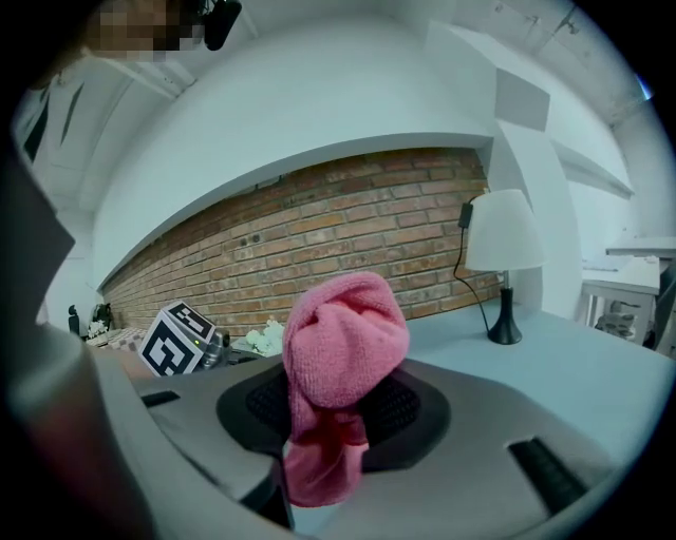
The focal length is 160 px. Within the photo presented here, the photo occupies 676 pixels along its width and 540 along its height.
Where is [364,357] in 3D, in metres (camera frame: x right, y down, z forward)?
(0.013, 0.041, 0.067)

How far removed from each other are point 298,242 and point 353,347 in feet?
1.907

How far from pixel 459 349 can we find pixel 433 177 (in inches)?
24.15

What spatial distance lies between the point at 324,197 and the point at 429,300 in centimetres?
56.7

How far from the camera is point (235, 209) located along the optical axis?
641 millimetres

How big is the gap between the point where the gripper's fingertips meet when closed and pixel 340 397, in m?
0.044

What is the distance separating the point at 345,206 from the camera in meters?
0.582

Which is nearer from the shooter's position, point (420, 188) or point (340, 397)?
point (340, 397)

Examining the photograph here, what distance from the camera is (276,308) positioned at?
2.073 feet

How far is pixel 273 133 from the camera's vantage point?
46.9cm

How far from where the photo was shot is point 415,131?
40.7cm

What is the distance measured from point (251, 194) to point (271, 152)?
23.2cm

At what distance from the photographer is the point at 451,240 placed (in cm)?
53.6

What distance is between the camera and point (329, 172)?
581 mm

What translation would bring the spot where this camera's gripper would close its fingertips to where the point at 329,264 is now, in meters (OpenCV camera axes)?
(-0.026, -0.065, 0.492)

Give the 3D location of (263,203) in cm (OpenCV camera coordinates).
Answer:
(-31.9, -27.8, 62.2)

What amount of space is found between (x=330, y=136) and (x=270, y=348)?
0.725 metres

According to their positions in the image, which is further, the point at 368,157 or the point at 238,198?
the point at 238,198

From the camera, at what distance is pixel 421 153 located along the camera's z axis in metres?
0.529

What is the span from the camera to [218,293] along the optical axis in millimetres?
673

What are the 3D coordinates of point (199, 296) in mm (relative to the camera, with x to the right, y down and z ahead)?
(-752, 161, 695)

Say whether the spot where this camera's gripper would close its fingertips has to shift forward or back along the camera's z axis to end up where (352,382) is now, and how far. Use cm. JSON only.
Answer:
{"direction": "back", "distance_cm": 4.2}

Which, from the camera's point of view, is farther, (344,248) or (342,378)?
(344,248)

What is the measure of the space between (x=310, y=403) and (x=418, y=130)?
2.295 feet

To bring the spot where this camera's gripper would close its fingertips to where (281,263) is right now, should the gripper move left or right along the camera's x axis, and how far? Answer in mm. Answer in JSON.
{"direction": "left", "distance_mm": 220}
